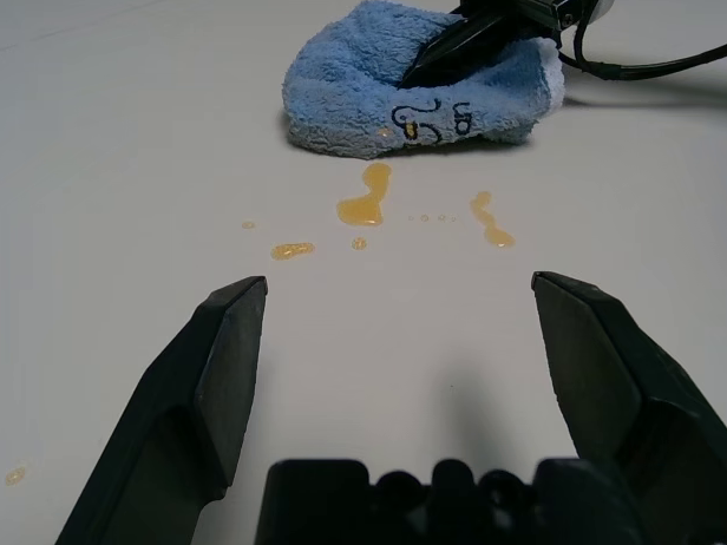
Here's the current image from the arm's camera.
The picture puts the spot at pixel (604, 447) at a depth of 8.7 cm.
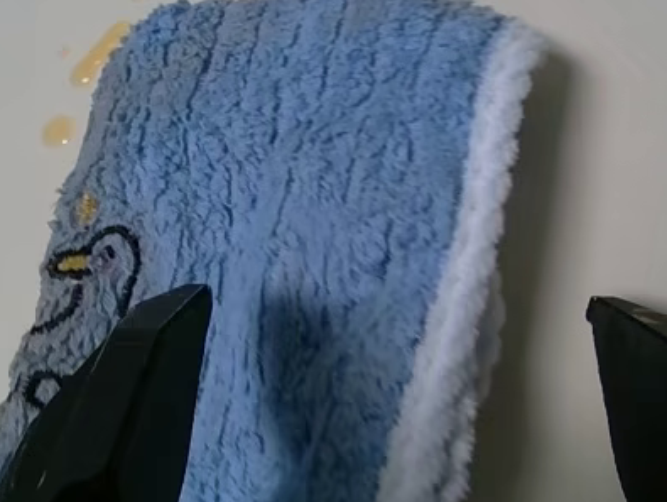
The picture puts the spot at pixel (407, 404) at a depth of 12.2 cm.
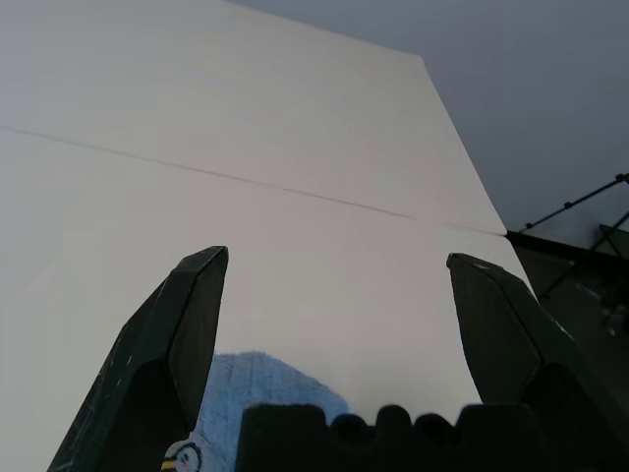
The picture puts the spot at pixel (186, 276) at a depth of 9.4 cm.
